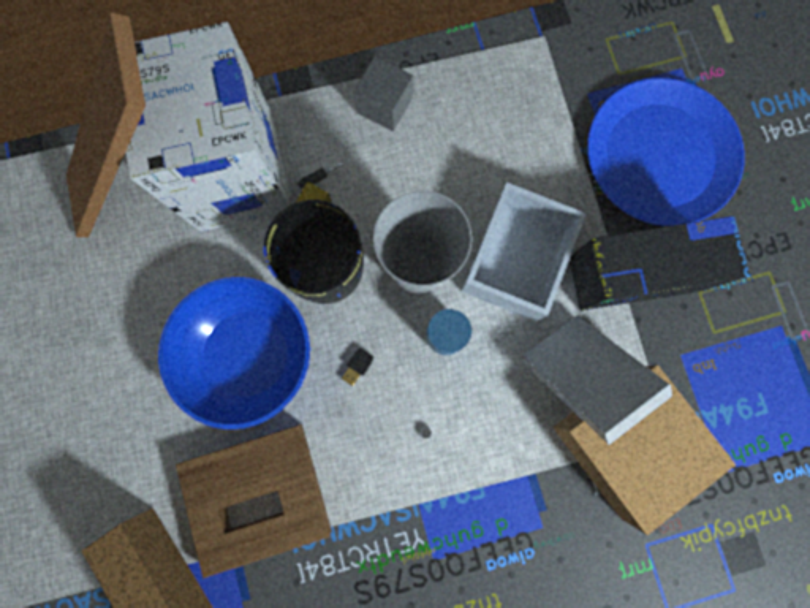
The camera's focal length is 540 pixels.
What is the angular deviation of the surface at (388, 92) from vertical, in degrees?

90

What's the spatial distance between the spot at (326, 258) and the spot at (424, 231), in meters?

0.094

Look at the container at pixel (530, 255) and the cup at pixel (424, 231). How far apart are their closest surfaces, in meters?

0.016

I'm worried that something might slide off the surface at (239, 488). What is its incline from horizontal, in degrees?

0

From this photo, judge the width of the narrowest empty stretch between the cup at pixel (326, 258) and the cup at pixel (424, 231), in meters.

0.016

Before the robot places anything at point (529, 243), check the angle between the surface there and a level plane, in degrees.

0

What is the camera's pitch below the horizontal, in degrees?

81

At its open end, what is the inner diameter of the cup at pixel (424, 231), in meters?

0.067

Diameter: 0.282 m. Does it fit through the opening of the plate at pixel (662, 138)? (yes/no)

No.

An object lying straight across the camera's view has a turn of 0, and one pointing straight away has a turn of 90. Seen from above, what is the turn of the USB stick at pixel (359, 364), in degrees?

57

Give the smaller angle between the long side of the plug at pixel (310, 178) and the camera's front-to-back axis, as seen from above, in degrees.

60

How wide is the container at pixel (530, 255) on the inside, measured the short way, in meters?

0.062

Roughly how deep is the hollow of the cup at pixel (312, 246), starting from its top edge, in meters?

0.070

